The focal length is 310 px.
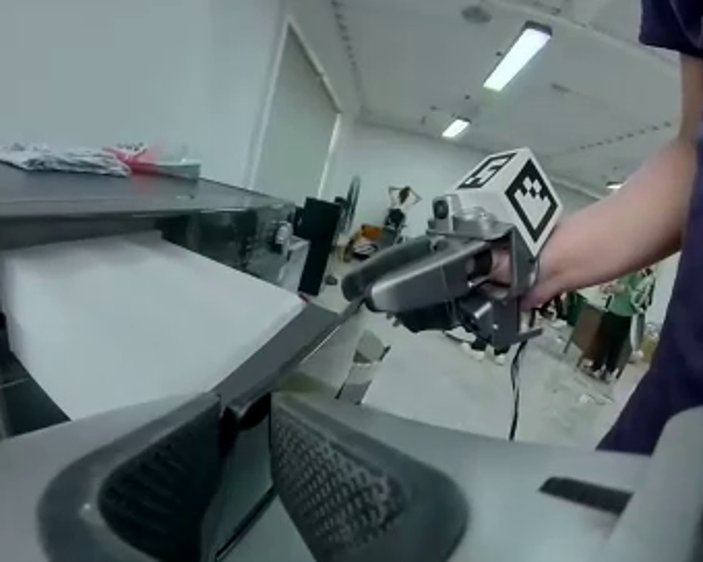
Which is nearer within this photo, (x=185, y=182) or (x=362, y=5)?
(x=185, y=182)

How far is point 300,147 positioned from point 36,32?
11.004 feet

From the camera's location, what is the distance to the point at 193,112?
4.285 ft

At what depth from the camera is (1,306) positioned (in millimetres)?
136

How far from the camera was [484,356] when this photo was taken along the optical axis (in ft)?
12.000

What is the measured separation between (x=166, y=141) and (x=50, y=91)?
658mm

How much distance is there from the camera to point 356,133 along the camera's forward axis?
18.425ft

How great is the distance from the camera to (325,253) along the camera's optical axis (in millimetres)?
3844

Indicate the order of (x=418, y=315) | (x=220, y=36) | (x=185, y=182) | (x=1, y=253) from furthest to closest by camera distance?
(x=220, y=36)
(x=185, y=182)
(x=418, y=315)
(x=1, y=253)

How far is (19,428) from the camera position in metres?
0.168

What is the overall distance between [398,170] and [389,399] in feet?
14.834

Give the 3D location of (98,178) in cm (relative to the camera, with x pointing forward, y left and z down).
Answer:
(33.0, 35.3, -14.4)

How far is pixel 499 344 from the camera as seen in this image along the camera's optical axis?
0.305 m

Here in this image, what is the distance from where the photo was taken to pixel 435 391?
2.599 meters

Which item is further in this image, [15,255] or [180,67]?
[180,67]

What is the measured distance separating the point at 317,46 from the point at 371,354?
10.460ft

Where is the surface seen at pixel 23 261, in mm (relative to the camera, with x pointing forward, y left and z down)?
(136, 218, -6)

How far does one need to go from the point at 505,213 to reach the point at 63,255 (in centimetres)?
35.7

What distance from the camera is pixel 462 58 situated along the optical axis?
324.8cm

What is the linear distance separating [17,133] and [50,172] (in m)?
0.618

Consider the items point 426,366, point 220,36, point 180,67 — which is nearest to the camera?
point 180,67

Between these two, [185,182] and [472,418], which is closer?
[185,182]

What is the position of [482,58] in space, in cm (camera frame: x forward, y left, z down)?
(314.4, -165.7, -240.3)
